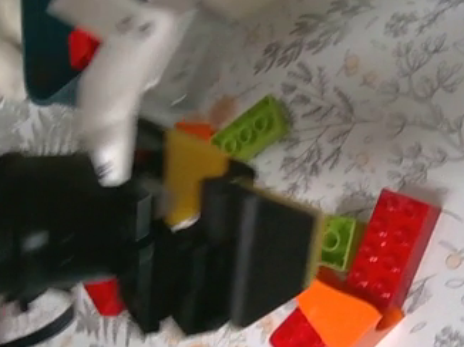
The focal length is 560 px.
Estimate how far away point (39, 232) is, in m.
0.205
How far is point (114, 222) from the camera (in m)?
0.219
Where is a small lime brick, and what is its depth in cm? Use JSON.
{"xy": [340, 231], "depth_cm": 34.1}
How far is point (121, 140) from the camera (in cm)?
21.3
